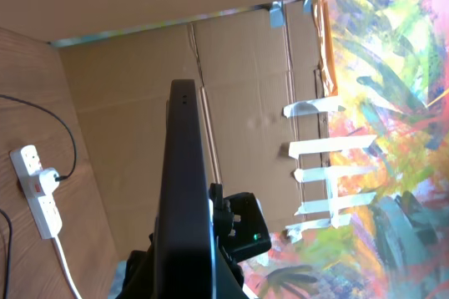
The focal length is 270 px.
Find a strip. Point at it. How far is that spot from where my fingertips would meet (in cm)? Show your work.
Where the fingertips would meet: at (185, 245), depth: about 9.5 cm
Strip: at (336, 144), depth: about 98.2 cm
Ahead = object depth - fingertip depth = 98.2 - 9.5 = 88.7 cm
Right of the fingertips: about 54.0 cm
Down from the fingertips: about -5.2 cm
Total distance = sqrt(ahead^2 + right^2 + down^2) = sqrt(88.7^2 + 54.0^2 + (-5.2)^2) = 104.0 cm
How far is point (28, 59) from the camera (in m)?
0.68
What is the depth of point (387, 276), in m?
1.14
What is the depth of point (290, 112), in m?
0.94
